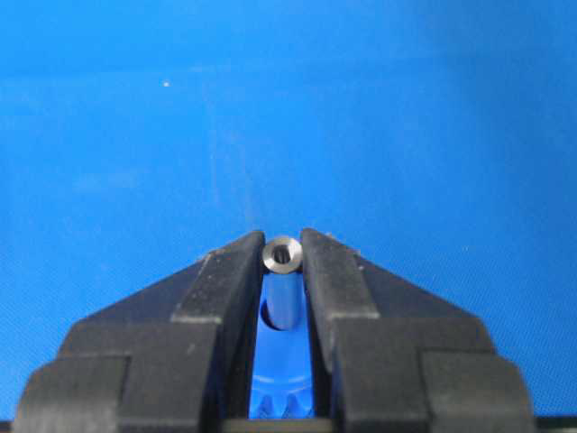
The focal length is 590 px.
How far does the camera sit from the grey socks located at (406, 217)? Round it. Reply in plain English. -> I don't see the grey socks anywhere in the frame.
Give a pixel on the shaft, and its distance along the optical axis in m. -> (281, 253), 0.16 m
